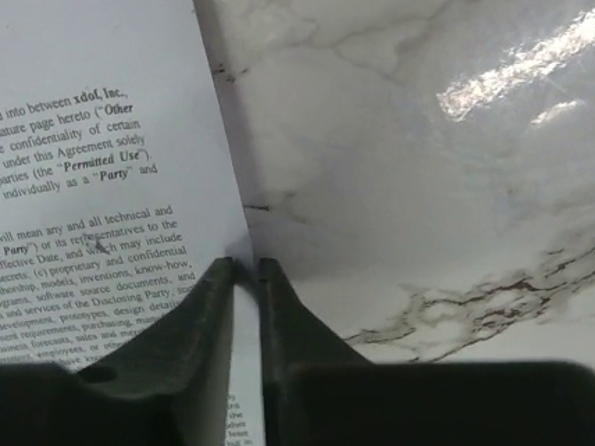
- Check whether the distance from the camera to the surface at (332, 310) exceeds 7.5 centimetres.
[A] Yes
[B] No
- A
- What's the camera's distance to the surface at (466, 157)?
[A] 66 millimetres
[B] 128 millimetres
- B
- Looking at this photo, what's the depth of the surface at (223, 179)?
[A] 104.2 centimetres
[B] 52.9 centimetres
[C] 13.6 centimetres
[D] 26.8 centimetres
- C
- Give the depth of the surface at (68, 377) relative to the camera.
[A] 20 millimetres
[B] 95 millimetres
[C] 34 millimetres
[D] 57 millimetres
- C
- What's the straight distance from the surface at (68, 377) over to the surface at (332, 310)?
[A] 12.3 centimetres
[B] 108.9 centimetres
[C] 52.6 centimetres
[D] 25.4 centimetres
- A
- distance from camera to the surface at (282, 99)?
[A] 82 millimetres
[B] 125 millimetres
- B
